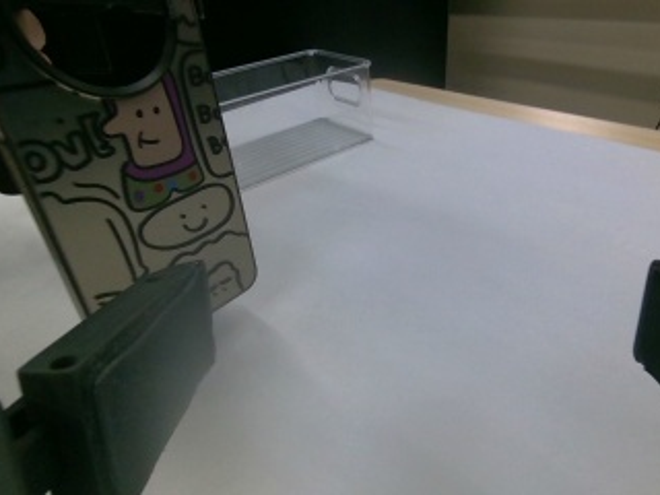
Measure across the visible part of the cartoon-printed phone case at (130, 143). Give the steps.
Physical size ≈ 7.7 cm
Edges: (10, 170), (222, 123)
Size in pixels = sqrt((222 - 10)^2 + (170 - 123)^2) = 217 px
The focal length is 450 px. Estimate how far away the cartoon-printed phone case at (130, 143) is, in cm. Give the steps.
Distance = focal length * physical size / size in pixels = 450 * 7.7 / 217 = 16.0 cm
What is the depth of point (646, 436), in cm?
16.9
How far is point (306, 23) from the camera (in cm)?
106.1
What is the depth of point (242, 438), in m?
0.183
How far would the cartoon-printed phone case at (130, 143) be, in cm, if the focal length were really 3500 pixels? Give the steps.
Distance = focal length * physical size / size in pixels = 3500 * 7.7 / 217 = 124.2 cm
